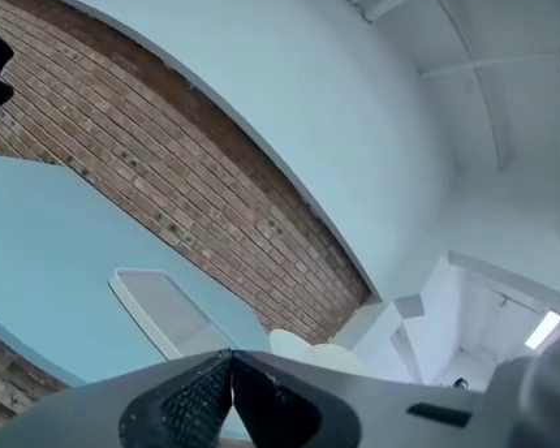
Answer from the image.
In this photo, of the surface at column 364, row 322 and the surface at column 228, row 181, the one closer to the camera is the surface at column 228, row 181.
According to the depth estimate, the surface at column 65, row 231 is 11.7 in from the camera.
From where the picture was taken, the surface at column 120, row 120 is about 27.9 in away.
